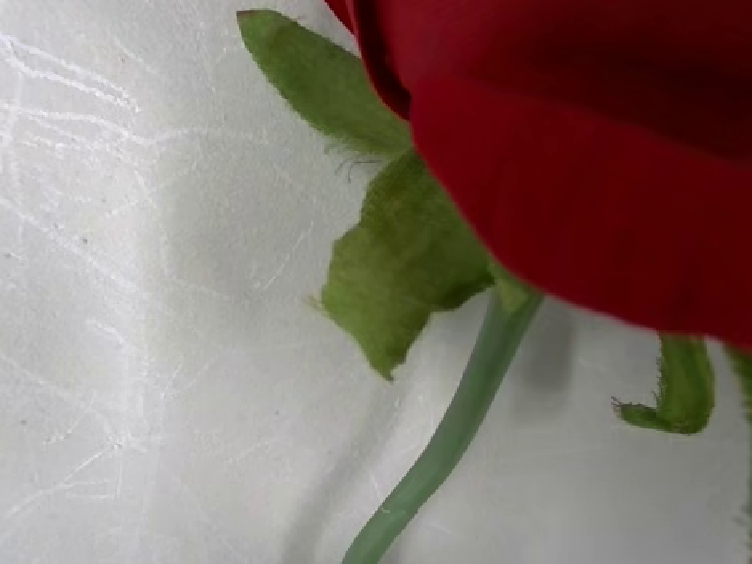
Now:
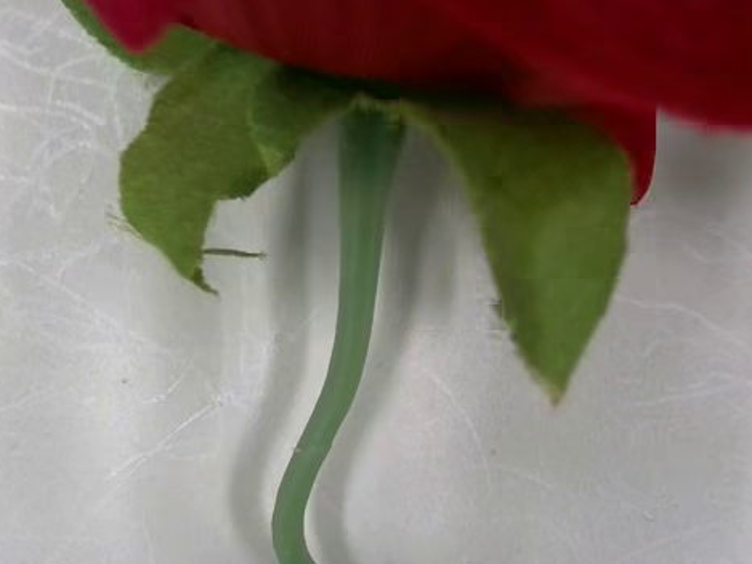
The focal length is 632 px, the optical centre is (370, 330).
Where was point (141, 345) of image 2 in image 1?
[41, 387]
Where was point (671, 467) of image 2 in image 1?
[569, 516]
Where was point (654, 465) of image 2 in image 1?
[553, 514]
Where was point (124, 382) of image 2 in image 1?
[24, 422]
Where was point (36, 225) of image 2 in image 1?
out of view
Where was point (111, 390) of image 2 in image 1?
[11, 430]
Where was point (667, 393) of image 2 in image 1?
[566, 445]
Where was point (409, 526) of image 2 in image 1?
out of view
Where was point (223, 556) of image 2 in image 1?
out of view
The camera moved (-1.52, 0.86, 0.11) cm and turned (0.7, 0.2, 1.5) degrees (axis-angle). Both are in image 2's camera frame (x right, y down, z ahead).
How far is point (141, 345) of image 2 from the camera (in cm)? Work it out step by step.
In image 1: (41, 387)
Lens distortion: small
With the camera's turn undone = (41, 387) rotated by (-0.7, -0.2, -1.5) degrees = (39, 404)
Shift in x = 39 − 141 = -102 px
Pixels from centre = 39 − 370 = -331 px
Depth = (focal length × move right − pixels from centre × move ahead) ÷ shift = (632 × (-1.52) − (-331) × 0.11) ÷ (-102) = (-960.64 − (-36.41)) ÷ (-102) = -924.23 ÷ (-102) = 9.1 cm
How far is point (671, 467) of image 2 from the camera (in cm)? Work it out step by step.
In image 1: (569, 516)
Lens distortion: small
With the camera's turn undone = (569, 516) rotated by (-0.7, -0.2, -1.5) degrees = (572, 519)
Shift in x = 572 − 671 = -99 px
Pixels from centre = 572 − 370 = 202 px
Depth = (focal length × move right − pixels from centre × move ahead) ÷ shift = (632 × (-1.52) − 202 × 0.11) ÷ (-99) = (-960.64 − 22.22) ÷ (-99) = -982.86 ÷ (-99) = 9.9 cm
